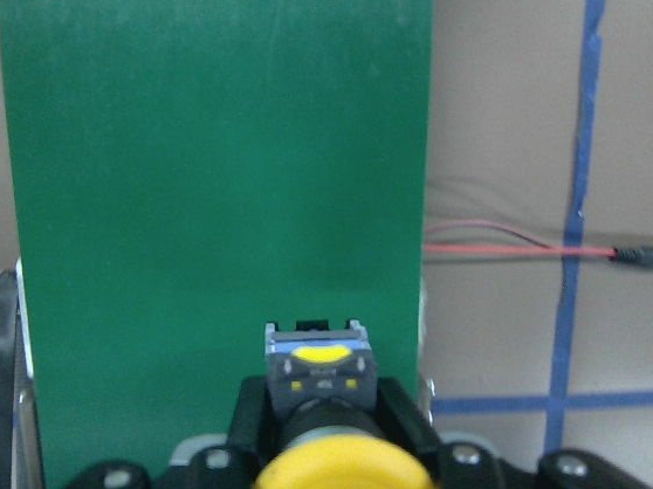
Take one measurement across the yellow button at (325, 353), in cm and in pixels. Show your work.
Actual size ≈ 1.6 cm
Opposite edges: (294, 356), (351, 352)
Apparent size = √((351 − 294)² + (356 − 352)²) = 57 px
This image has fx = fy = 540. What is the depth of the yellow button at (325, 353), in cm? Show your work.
Depth = focal length × actual size ÷ apparent size = 540 × 1.6 ÷ 57 = 15.2 cm
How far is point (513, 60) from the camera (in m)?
0.265
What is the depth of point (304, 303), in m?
0.208
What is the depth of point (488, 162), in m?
0.274
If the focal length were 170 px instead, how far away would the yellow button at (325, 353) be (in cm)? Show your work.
Depth = focal length × actual size ÷ apparent size = 170 × 1.6 ÷ 57 = 4.8 cm
